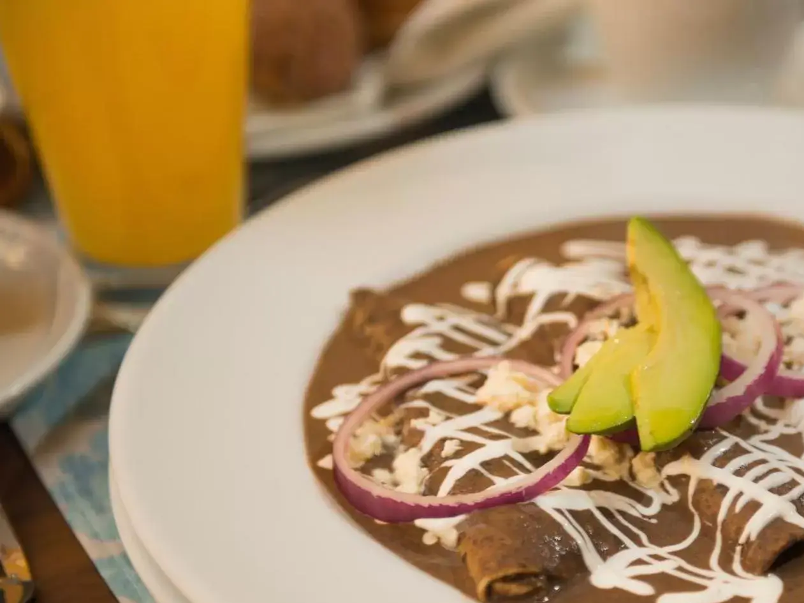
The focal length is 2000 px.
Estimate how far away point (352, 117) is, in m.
0.697
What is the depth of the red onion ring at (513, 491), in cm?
50.2
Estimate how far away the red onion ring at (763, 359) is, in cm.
53.0
